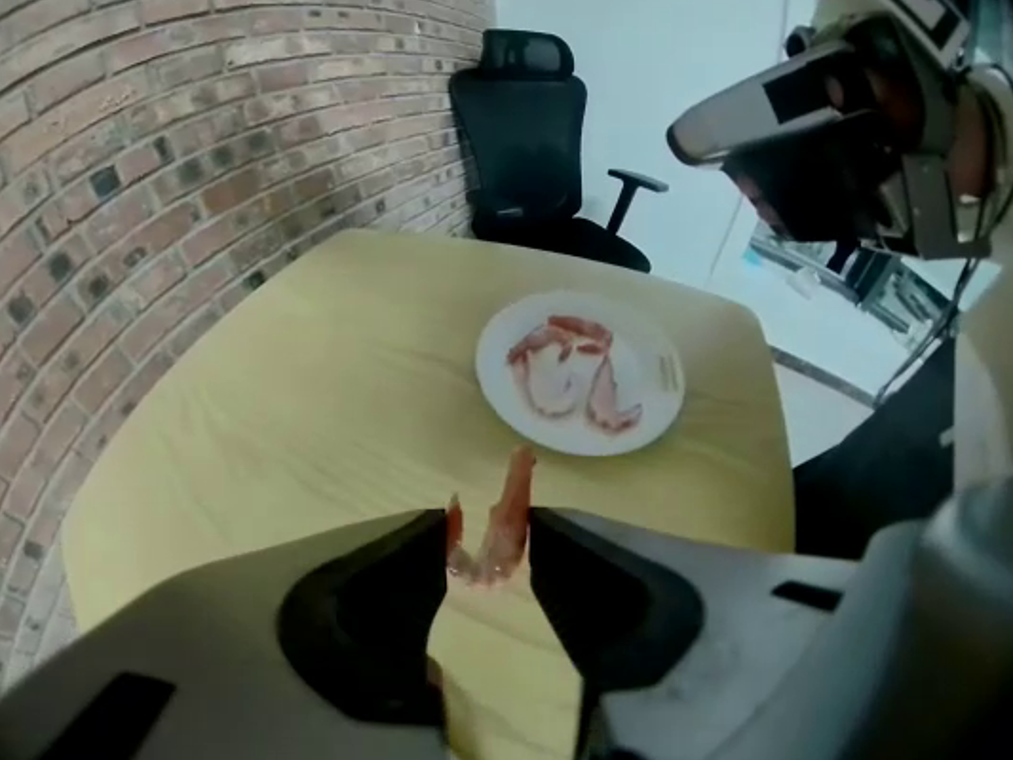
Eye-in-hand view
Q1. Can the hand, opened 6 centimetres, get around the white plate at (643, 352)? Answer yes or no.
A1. no

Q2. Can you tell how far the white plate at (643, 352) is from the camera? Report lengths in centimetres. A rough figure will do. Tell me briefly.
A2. From the viewpoint of this photo, the white plate at (643, 352) is 21 centimetres away.

